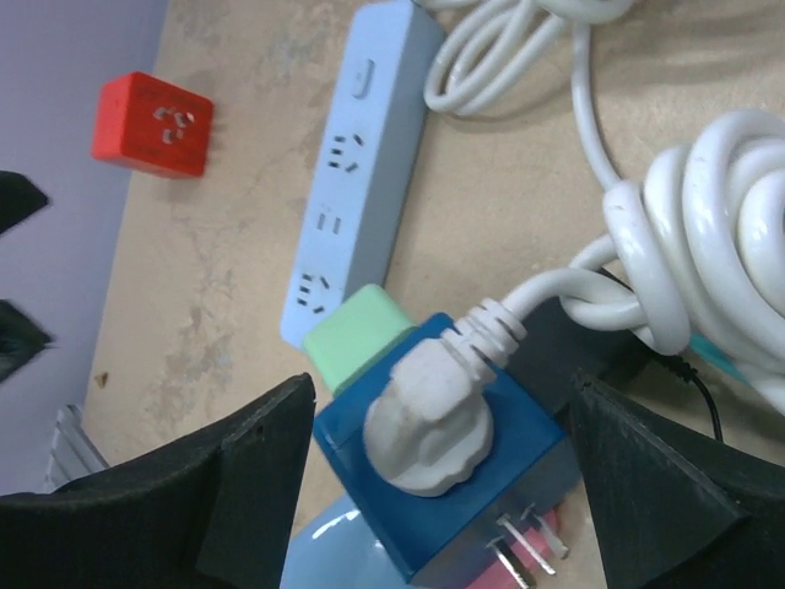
[request] In image coordinates where y increases downward, which object has the bigger y value: the white plug or the red cube adapter?
[reply] the white plug
[request] Would the white plug need a longer hook than the pale blue power strip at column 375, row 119 to pull it in to the camera?
[reply] no
[request] From the camera's perspective, should a hand pushing the red cube adapter sideways toward the gripper start on its right or left side?
[reply] left
[request] When handing tools across in bottom-to-top image order, which of the pale blue power strip or the white plug passes over first?
[reply] the white plug
[request] Does moving the white plug a short way to the left in the image take it farther from the red cube adapter?
[reply] no
[request] Suppose a sound pulse were emitted from the camera. Which would it hit sooner, the red cube adapter or the white plug?
[reply] the white plug
